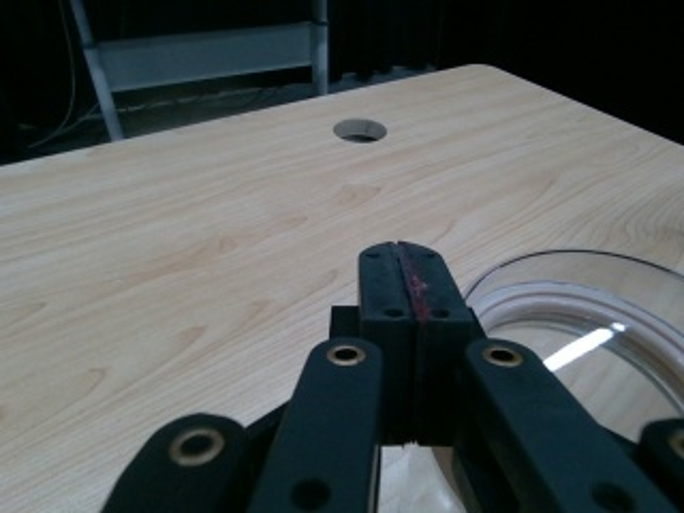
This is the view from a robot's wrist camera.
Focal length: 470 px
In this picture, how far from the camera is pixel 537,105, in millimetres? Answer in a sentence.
The picture puts pixel 537,105 at a depth of 488 mm.

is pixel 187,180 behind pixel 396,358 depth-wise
yes

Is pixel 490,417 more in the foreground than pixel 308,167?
yes

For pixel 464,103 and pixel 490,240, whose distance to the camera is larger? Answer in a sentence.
Checking pixel 464,103 against pixel 490,240, the farther from the camera turns out to be pixel 464,103.

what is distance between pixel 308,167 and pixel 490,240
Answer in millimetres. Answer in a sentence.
The direct distance between pixel 308,167 and pixel 490,240 works out to 154 mm.

